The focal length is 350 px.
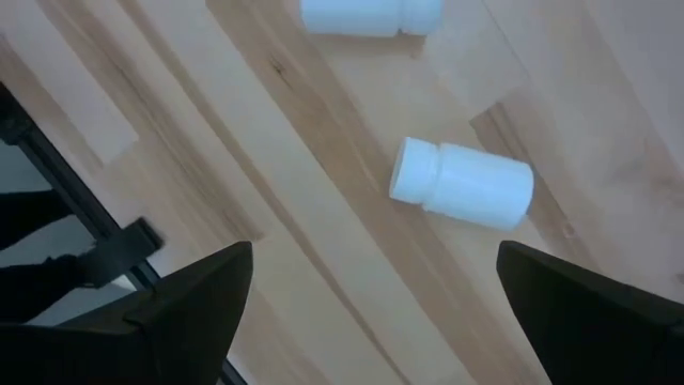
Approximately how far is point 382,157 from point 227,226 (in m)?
0.113

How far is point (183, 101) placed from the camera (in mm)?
220

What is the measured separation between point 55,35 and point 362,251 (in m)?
0.240

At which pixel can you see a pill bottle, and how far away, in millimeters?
[461, 183], 180 millimeters

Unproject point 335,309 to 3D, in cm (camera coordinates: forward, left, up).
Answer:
(23.9, 0.6, -7.9)

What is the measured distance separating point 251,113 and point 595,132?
0.690 feet

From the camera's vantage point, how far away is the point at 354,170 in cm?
22.1

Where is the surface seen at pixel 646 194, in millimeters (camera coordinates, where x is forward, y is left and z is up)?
(211, -185, 0)

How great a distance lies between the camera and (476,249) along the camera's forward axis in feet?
0.736

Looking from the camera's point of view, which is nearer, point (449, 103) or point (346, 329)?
point (449, 103)

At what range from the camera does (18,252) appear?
25.0 cm

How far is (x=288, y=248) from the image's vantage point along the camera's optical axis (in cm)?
23.3

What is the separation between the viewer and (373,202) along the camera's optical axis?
22.4 cm

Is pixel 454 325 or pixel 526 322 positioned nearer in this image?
pixel 526 322

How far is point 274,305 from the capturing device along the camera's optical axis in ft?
0.793

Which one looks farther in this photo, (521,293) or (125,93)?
(125,93)

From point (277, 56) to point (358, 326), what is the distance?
18.5 cm

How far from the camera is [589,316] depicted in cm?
7.0
